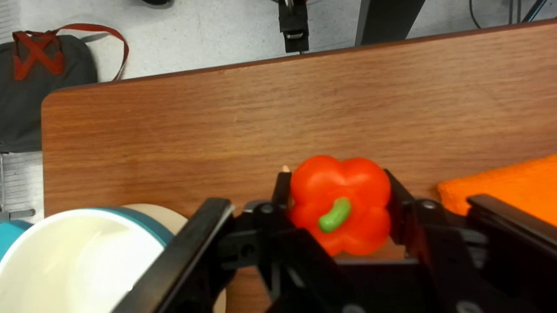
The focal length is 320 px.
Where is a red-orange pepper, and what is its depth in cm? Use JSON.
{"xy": [339, 189], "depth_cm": 13.6}
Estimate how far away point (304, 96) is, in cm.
20.4
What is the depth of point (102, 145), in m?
0.23
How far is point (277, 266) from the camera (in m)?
0.10
